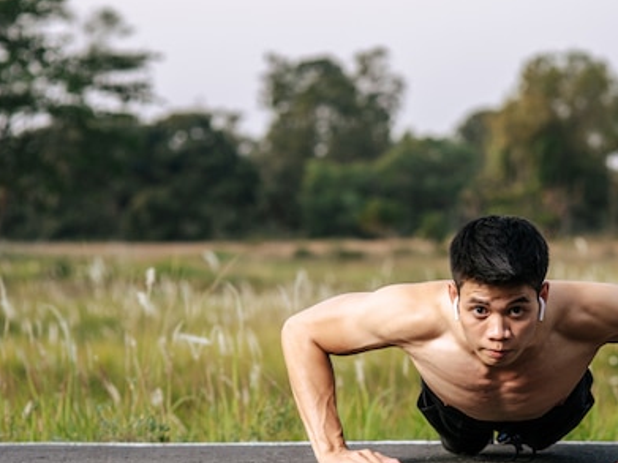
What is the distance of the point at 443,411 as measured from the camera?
4773 mm

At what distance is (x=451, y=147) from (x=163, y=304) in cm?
5901

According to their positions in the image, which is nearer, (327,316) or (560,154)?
(327,316)

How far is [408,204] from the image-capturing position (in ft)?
225

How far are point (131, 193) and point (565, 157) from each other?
63.8ft

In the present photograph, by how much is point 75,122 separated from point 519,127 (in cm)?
2332

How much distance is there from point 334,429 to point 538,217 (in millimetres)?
46646

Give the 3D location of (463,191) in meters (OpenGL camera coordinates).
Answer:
(7.23, 1.85, -62.39)

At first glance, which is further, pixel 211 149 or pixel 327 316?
pixel 211 149

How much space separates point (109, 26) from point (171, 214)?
13.0m

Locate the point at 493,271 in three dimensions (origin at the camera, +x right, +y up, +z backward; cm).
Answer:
(54, -12, -389)

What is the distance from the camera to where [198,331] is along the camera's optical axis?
467 inches

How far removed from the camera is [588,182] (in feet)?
192

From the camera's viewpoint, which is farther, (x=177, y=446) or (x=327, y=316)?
(x=177, y=446)

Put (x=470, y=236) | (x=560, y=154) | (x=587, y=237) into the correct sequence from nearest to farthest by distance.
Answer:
(x=470, y=236) < (x=587, y=237) < (x=560, y=154)

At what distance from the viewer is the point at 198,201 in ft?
196

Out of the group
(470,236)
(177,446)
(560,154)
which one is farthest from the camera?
(560,154)

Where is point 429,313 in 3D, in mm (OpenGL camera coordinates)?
(399, -273, -4441)

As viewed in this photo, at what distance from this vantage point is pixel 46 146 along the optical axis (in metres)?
44.6

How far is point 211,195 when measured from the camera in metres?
59.9

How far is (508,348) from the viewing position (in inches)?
158

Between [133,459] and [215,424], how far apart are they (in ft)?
6.08

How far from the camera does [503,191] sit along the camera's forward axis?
58.6 m
